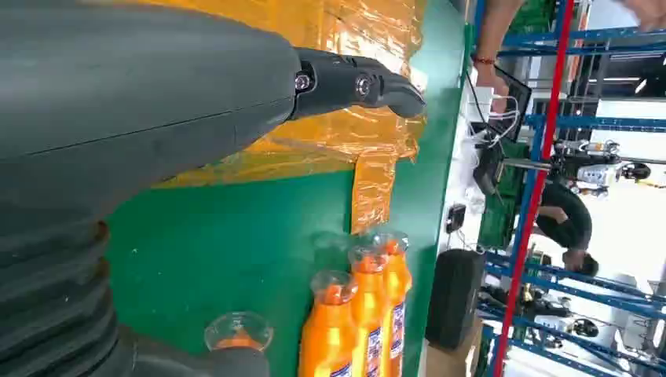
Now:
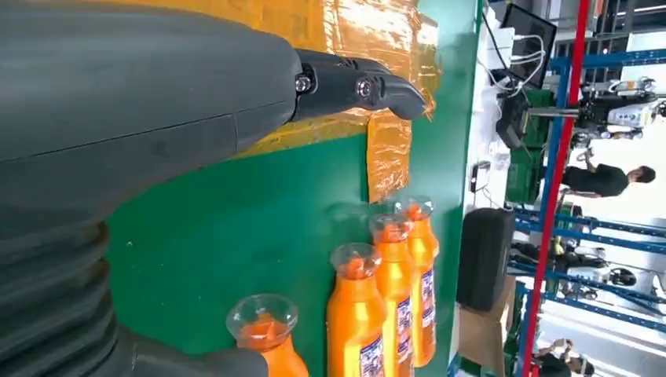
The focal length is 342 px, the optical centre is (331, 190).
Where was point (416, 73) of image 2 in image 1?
[403, 119]
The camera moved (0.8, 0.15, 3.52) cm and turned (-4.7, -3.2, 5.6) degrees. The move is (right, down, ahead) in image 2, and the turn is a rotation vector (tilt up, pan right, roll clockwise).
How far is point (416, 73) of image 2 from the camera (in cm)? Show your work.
In image 1: (403, 119)
Lens distortion: small
Corrected for the turn = (403, 119) rotated by (4.7, 3.2, -5.6) degrees = (416, 80)
Disparity in y = 80 - 73 = 7 px, too small to triangulate
Depth: about 55.1 cm
